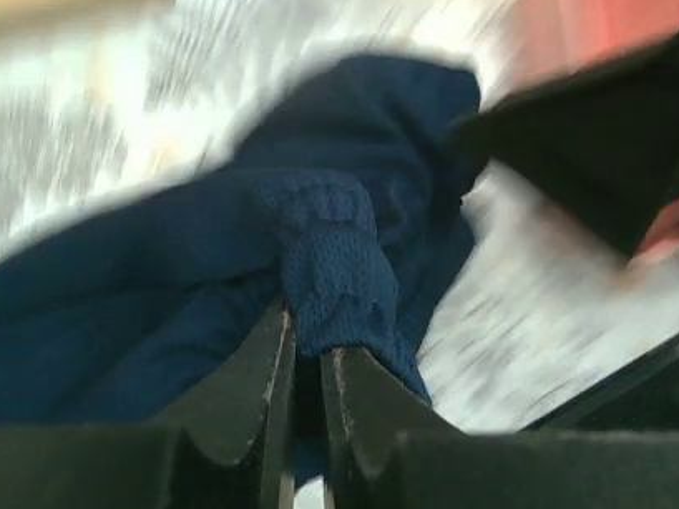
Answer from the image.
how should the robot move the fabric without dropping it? keep the jaws closed on the bunched-up fold and lift slowly so the loose cloth doesn't slip out or snag.
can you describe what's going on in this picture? a gripper with dark jaws is at the bottom, pinching a fold of navy blue cloth. more of the cloth spreads out to the left and behind the fold. the background is a blurry pale surface, with something black and something reddish over on the right.
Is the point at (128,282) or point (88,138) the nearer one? The point at (128,282).
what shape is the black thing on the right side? it looks like a flat, angular wedge that narrows toward the left.
